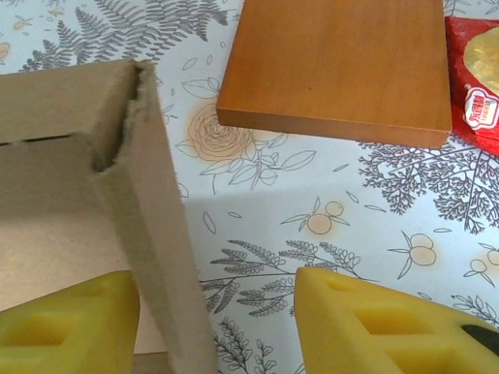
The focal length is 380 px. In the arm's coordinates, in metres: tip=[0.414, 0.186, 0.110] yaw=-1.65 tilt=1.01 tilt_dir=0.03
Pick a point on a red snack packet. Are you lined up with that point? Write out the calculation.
Red snack packet: at (485, 86)
Where the gripper would land if lowered vertically: (253, 329)
Gap right in the image ≈ 0.125 m
Gap up in the image ≈ 0.100 m
Image right, in the arm's axes = (cos(yaw), sin(yaw)) = (cos(-1.65), sin(-1.65)) = (-0.079, -0.997)
Image up, in the arm's axes = (-sin(yaw), cos(yaw)) = (0.997, -0.079)
Move = gap right * image right + gap up * image up = 0.125 * (-0.079, -0.997) + 0.100 * (0.997, -0.079) = (0.090, -0.133) m
Target = tip + move = (0.414, 0.186) + (0.090, -0.133) = (0.504, 0.053) m
Length of the move = sqrt(0.090^2 + (-0.133)^2) = 0.161 m
Lined up (within 0.02 m)? 0.161 >= 0.02, so no
